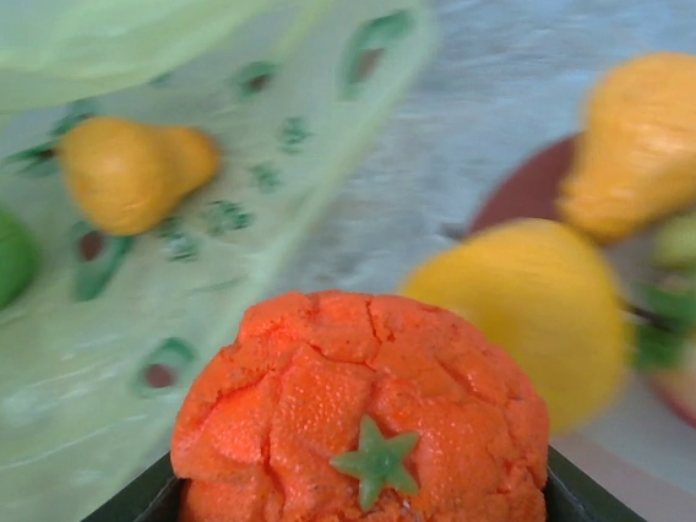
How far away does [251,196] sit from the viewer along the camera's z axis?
11.40 inches

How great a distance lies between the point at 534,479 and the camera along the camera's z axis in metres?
0.070

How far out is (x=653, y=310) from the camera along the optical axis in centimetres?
16.8

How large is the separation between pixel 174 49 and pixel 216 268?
11.2cm

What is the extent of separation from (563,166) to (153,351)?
0.232 m

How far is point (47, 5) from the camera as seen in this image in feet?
0.608

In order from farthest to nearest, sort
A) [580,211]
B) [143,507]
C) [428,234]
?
[428,234] > [580,211] > [143,507]

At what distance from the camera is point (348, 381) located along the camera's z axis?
0.239 feet

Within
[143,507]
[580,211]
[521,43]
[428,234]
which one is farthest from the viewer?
[521,43]

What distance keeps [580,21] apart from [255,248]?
0.262 metres

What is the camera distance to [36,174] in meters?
0.347

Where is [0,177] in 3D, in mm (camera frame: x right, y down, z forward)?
(-258, -62, 356)

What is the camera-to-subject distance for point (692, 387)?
14.6 cm

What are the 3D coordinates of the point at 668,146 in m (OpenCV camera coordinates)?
(0.123, -0.044, 0.183)

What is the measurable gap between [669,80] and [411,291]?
0.439ft

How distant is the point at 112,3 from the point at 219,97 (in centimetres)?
16.1

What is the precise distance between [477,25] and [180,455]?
1.153ft

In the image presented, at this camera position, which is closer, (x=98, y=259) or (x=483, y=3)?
(x=98, y=259)

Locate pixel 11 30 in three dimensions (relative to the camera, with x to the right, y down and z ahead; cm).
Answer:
(-12.7, -8.7, 18.2)

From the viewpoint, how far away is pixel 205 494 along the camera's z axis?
6.7 cm

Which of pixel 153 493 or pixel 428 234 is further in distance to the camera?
pixel 428 234

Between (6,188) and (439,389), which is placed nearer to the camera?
(439,389)

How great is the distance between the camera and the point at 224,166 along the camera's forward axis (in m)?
0.309
